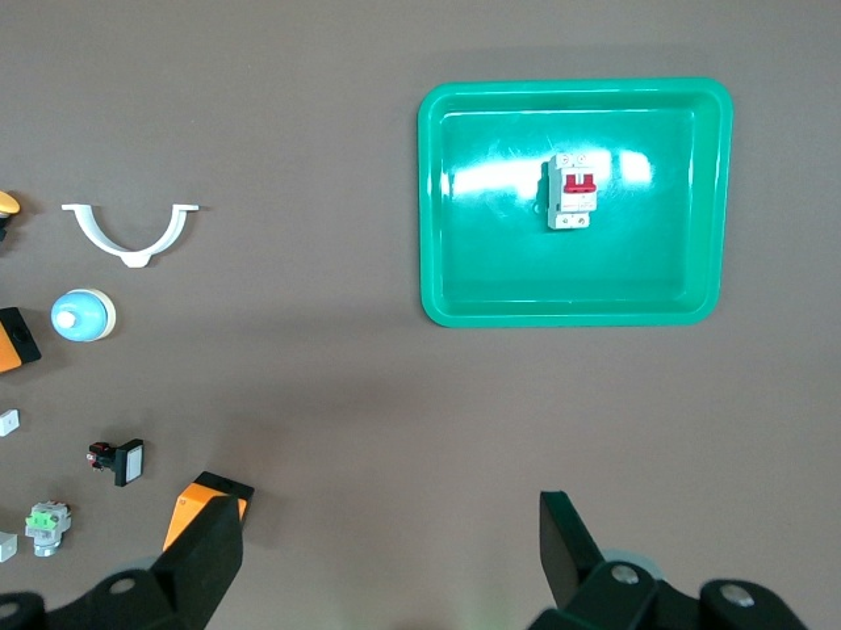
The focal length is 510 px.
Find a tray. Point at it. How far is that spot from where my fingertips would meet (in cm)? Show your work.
Where the fingertips would meet: at (390, 502), depth: about 16.4 cm
Tray: at (644, 268), depth: about 58.5 cm
Forward = object depth - fingertip depth = 58.5 - 16.4 = 42.1 cm
Right of the fingertips: about 26.6 cm
Down from the fingertips: about -11.6 cm
Straight-line distance = sqrt(forward^2 + right^2 + down^2) = sqrt(42.1^2 + 26.6^2 + (-11.6)^2) = 51.1 cm
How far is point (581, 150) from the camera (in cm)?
56.7
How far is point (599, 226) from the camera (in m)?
0.579
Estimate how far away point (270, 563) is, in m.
0.662
